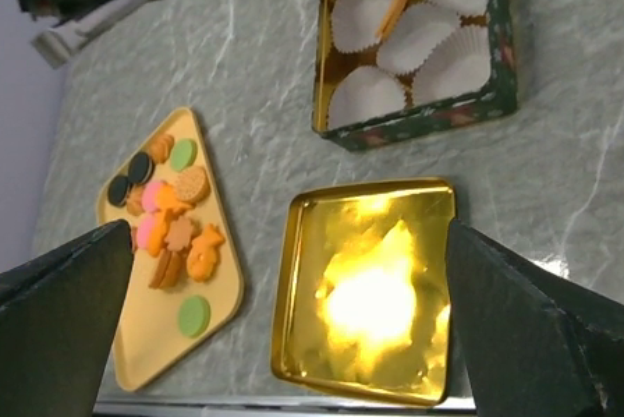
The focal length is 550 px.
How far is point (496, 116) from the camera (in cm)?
43.5
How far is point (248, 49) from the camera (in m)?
0.69
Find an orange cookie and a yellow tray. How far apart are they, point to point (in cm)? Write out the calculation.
Orange cookie: pixel (190, 186), depth: about 64.9 cm
Yellow tray: pixel (360, 328), depth: about 46.0 cm
Offset across the image: about 21.4 cm
Depth offset = 64.9 - 46.0 = 18.9 cm
Straight-line distance = sqrt(offset across the image^2 + depth offset^2) = sqrt(21.4^2 + 18.9^2) = 28.6 cm
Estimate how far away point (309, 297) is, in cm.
50.3
